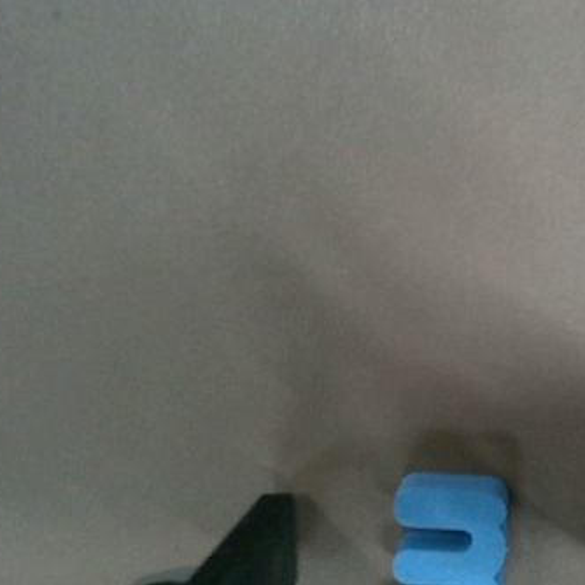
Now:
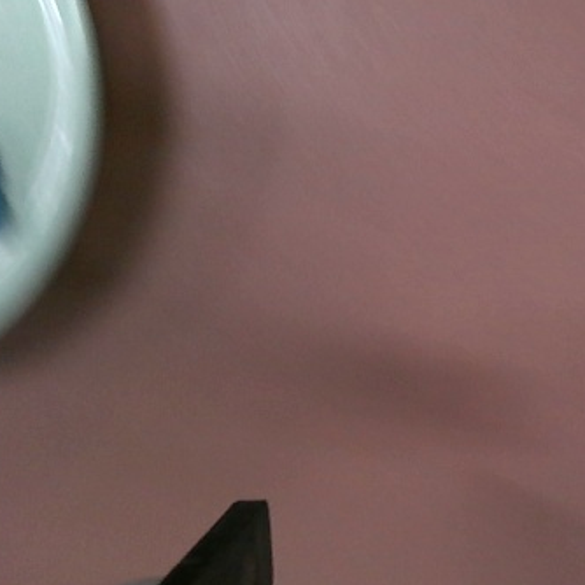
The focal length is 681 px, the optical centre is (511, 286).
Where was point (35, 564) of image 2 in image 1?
out of view
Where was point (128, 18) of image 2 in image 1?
out of view
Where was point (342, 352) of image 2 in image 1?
out of view
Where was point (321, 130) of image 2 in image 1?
out of view
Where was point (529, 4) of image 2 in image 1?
out of view
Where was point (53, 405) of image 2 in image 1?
out of view
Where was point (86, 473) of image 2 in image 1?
out of view
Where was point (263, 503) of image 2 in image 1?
on the gripper
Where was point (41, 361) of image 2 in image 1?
out of view
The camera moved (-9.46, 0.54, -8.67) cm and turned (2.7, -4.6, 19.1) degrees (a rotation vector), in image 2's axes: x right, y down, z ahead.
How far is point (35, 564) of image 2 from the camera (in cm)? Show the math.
In image 1: out of view, so can't triangulate
Depth ≈ 24.8 cm
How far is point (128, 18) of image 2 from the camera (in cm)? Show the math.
In image 1: out of view, so can't triangulate
Depth ≈ 22.1 cm
